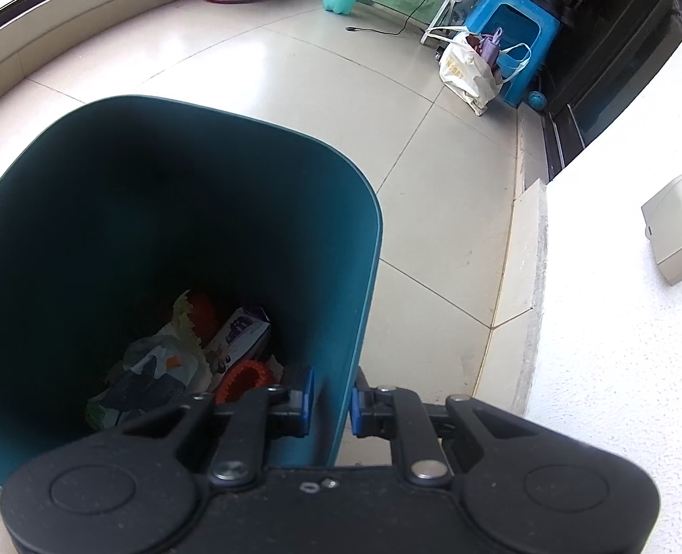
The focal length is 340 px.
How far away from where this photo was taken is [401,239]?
0.504 meters

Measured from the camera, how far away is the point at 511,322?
0.415 meters

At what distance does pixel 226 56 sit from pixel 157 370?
2.399 ft

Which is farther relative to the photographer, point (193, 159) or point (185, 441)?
point (193, 159)

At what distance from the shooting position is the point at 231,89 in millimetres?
574

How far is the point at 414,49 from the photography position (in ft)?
3.074

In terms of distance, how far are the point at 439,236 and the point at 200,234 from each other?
40.3 cm

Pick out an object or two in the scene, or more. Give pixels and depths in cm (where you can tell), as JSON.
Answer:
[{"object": "blue stool", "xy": [514, 26]}, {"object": "white wall", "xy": [610, 348], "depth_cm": 23.0}, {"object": "white bag", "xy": [467, 72], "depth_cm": 74.6}]

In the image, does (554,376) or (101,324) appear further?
(554,376)

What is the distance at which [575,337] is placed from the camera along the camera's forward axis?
288 mm

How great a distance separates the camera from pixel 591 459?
0.152 ft

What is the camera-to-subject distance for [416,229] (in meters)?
0.524

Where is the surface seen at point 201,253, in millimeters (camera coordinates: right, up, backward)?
(-112, 20, -248)

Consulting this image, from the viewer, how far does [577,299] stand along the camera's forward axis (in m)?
0.315

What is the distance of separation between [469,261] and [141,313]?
1.576 feet

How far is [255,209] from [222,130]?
5.8cm

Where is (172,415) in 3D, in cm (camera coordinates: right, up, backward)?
(-4.2, -3.4, -6.9)

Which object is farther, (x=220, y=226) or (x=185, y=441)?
(x=220, y=226)
